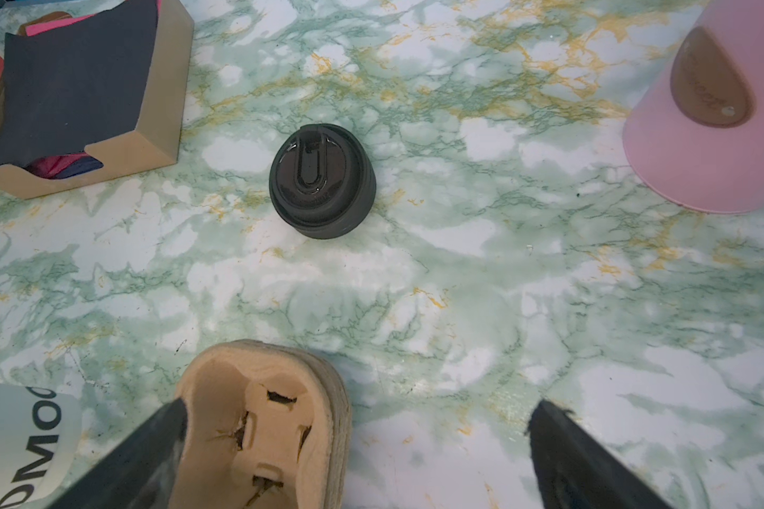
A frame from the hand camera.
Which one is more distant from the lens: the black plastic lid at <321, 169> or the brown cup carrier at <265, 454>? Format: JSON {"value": "black plastic lid"}
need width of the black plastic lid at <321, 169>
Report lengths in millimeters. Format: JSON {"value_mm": 89}
